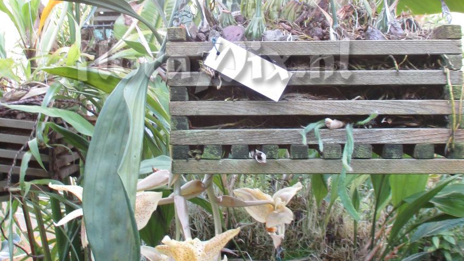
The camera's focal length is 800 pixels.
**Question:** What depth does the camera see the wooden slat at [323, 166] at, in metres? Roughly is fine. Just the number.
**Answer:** 0.82

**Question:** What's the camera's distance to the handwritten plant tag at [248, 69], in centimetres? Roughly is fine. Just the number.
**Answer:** 80

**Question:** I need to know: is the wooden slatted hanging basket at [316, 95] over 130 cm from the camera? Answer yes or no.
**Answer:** No

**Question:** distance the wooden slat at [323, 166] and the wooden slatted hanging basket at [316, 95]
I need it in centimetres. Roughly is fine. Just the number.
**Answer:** 8

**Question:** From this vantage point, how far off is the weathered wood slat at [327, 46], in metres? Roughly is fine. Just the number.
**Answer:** 0.82

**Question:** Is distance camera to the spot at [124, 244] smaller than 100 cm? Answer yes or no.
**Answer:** Yes

